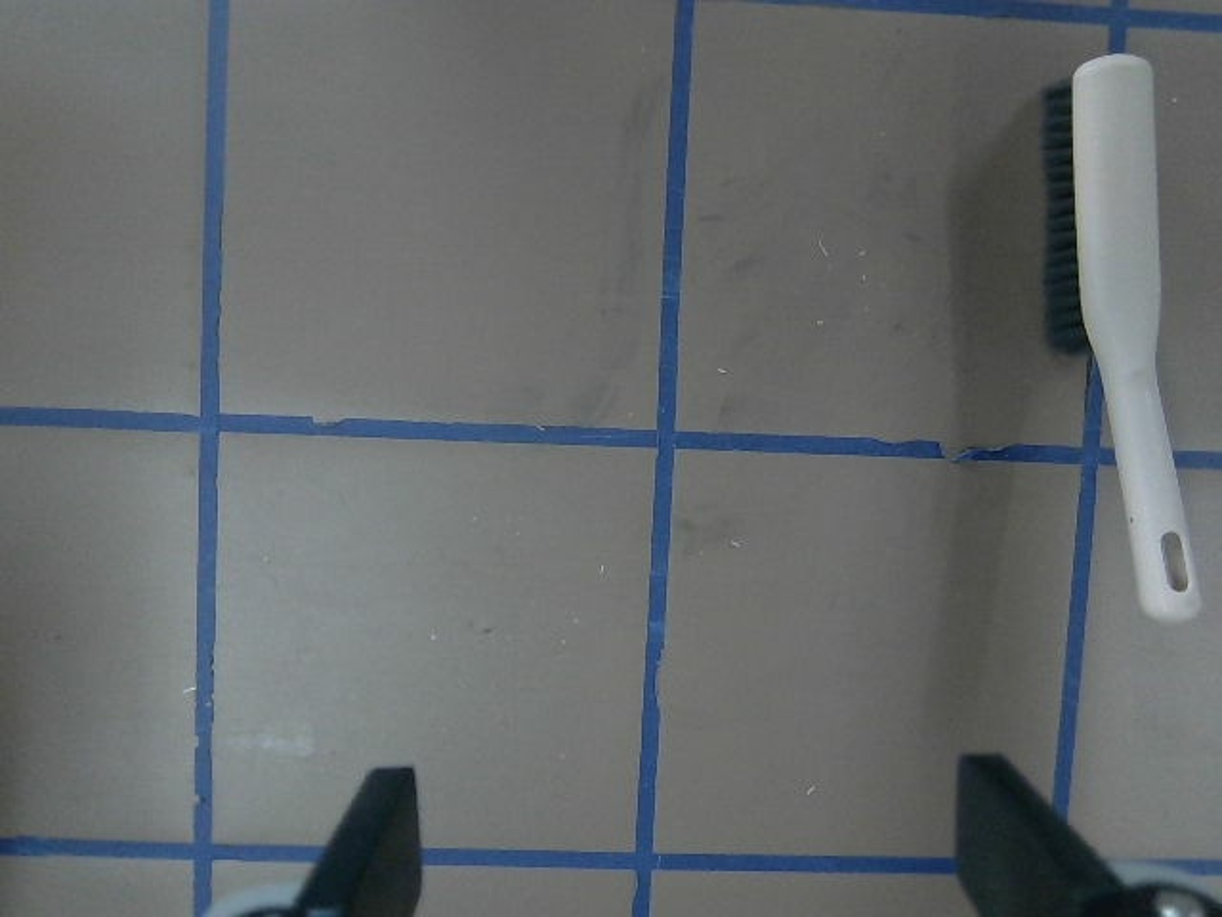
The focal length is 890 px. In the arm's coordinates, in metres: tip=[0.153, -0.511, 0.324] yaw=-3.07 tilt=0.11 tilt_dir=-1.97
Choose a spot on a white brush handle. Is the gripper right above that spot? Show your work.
White brush handle: at (1114, 86)
Spot straight below the gripper: (613, 563)
Error right in the picture ≈ 0.244 m
Error up in the picture ≈ 0.229 m
Picture right, in the arm's axes = (cos(yaw), sin(yaw)) = (cos(-3.07), sin(-3.07)) = (-0.997, -0.072)
Picture up, in the arm's axes = (-sin(yaw), cos(yaw)) = (0.072, -0.997)
Move = error right × picture right + error up × picture up = 0.244 × (-0.997, -0.072) + 0.229 × (0.072, -0.997) = (-0.227, -0.246) m
Target = tip + move = (0.153, -0.511) + (-0.227, -0.246) = (-0.074, -0.757) m
Distance to move = √((-0.227)² + (-0.246)²) = 0.335 m
Lined up (within 0.02 m)? 0.335 ≥ 0.02, so no
